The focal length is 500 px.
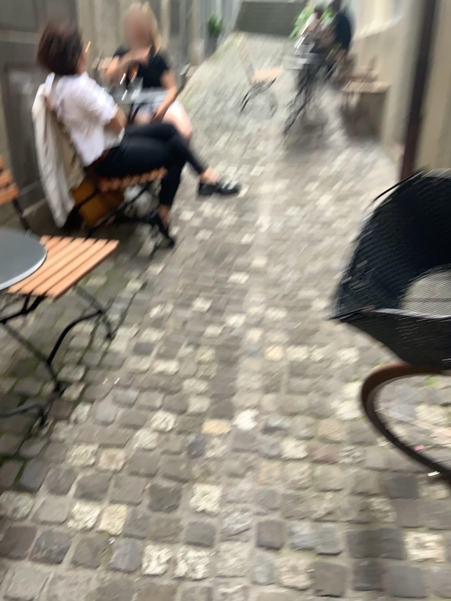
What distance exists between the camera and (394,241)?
112 centimetres

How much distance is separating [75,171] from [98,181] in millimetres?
289

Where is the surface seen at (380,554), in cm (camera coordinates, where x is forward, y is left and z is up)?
(143, -44, -74)

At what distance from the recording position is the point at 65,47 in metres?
2.59

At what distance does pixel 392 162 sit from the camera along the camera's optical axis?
4492 millimetres

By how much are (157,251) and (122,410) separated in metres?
1.34

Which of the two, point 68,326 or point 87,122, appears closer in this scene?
point 68,326

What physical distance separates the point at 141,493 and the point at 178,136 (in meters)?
2.11

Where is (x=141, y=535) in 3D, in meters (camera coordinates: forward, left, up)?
(1.47, 0.24, -0.71)

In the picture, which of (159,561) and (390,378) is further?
(390,378)

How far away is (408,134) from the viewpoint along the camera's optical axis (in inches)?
149

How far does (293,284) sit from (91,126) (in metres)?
1.39

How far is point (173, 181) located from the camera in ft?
9.91

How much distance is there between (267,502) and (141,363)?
32.4 inches

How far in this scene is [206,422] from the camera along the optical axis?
1.87 m

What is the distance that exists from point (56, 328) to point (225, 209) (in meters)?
1.77

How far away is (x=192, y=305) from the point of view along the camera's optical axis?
8.36 ft

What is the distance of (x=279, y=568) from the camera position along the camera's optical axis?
1402 mm

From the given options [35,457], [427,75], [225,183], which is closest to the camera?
[35,457]

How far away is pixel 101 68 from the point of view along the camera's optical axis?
343 centimetres

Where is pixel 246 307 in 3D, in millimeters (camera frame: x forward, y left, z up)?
(2553, -112, -69)

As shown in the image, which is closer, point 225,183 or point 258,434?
point 258,434

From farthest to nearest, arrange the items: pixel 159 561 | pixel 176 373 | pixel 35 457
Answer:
1. pixel 176 373
2. pixel 35 457
3. pixel 159 561
